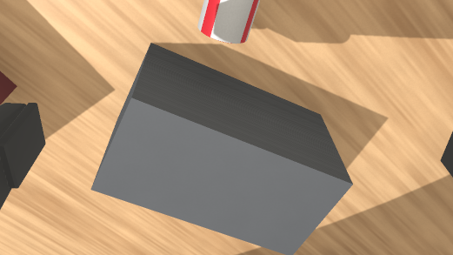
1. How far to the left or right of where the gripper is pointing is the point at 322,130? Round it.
5cm to the right or so.
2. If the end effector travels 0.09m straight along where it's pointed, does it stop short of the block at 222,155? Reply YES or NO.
NO
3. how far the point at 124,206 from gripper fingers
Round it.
19cm.
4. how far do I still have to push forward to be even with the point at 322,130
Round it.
The point at 322,130: 9cm.
